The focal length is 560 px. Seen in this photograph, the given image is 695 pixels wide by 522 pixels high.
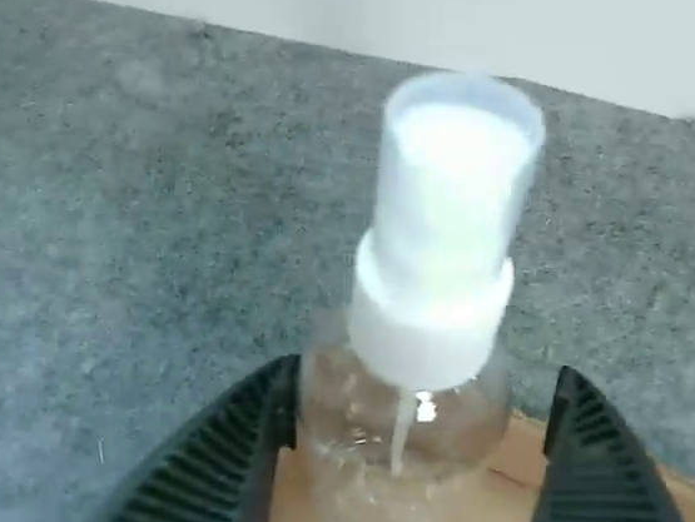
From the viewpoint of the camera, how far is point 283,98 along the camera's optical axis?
0.261 m

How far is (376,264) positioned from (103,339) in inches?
6.17

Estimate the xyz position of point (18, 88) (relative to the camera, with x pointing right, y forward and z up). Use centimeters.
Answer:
(-15.5, 27.2, 8.2)

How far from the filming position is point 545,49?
0.794 feet

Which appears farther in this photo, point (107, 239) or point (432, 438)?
point (107, 239)

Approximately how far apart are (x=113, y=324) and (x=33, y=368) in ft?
0.097

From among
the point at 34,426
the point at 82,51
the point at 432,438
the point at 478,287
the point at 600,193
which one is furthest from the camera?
the point at 82,51

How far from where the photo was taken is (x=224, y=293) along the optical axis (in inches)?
8.34

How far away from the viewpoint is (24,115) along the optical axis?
262mm

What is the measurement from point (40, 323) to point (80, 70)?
13.3cm

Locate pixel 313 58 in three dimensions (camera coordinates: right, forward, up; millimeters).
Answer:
(-16, 274, 98)

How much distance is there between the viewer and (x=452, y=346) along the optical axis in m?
0.085

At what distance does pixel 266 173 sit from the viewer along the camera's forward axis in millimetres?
239

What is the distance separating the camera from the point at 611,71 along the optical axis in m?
0.240

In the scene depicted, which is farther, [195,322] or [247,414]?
[195,322]

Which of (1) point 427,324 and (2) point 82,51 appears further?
(2) point 82,51

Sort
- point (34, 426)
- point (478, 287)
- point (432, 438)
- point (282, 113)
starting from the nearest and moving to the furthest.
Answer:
point (478, 287), point (432, 438), point (34, 426), point (282, 113)

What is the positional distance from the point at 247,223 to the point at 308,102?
69mm

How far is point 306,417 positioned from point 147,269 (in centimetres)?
13.2

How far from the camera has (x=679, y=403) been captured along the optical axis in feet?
0.605

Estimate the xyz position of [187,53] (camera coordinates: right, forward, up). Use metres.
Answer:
(-0.078, 0.279, 0.101)

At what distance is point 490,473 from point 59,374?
0.149 meters

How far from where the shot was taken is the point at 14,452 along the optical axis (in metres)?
0.186
